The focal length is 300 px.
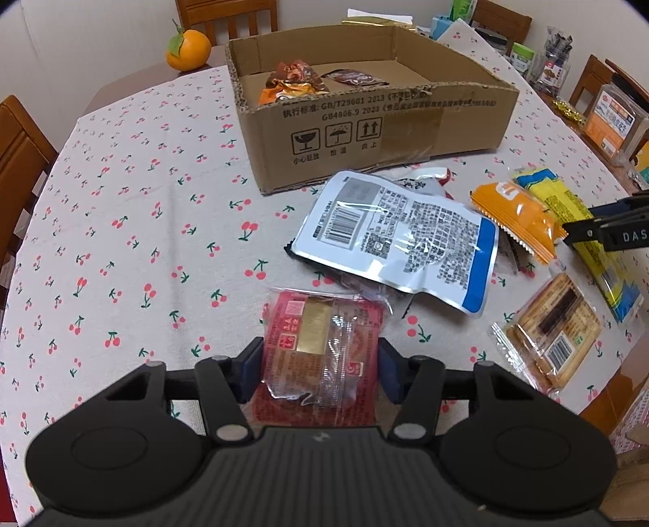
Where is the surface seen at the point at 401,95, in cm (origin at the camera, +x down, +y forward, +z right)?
(-12.3, 17.7, 5.5)

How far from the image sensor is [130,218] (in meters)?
0.21

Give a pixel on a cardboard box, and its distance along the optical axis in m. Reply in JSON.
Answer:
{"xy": [365, 122], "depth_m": 0.190}

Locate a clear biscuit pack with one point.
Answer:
[556, 328]

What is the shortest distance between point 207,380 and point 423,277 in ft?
0.38

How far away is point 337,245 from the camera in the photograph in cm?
16.4

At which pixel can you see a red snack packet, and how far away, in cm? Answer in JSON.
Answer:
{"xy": [323, 349], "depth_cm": 13.8}

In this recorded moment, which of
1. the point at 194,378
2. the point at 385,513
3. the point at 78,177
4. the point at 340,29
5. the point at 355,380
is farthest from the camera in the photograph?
the point at 340,29

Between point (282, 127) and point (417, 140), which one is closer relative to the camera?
point (282, 127)

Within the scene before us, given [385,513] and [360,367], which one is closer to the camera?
[385,513]

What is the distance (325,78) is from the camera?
1.032 feet

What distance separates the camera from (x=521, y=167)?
25.1cm

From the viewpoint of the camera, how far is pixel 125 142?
280 millimetres

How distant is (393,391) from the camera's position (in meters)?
0.11

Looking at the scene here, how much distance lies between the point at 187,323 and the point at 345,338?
0.317ft

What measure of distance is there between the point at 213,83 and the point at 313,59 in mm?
145

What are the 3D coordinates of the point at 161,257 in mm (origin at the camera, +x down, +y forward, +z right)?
(-11, 194, -114)

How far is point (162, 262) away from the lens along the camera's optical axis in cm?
19.1

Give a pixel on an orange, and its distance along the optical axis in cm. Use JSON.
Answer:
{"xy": [189, 51], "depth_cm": 35.3}

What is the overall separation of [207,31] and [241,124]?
42.89 inches

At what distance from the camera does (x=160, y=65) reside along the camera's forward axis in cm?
43.7
